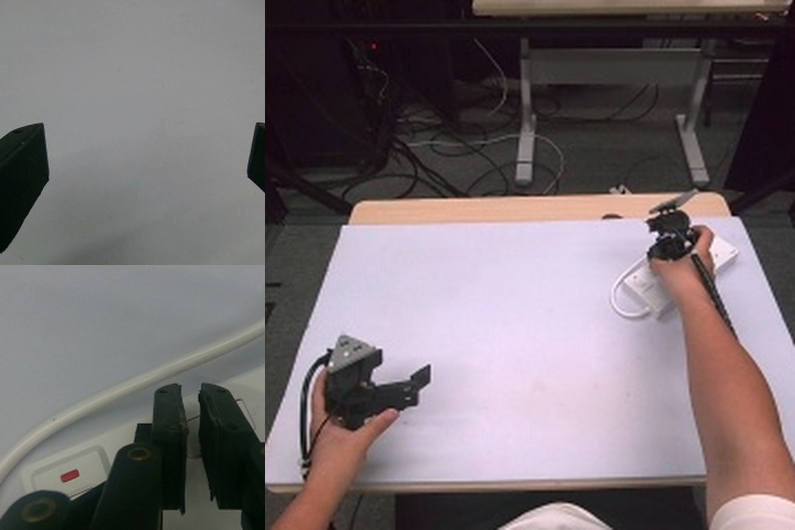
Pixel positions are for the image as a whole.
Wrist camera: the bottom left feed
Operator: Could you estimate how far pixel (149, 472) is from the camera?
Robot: Estimated at 2.5 inches.
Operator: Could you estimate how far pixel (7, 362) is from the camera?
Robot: Estimated at 6.0 inches.
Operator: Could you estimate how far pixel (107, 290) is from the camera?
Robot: Estimated at 6.2 inches.
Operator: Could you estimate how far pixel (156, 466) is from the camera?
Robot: Estimated at 2.6 inches.
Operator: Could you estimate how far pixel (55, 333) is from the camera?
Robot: Estimated at 6.1 inches.
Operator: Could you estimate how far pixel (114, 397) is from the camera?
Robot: Estimated at 5.1 inches.
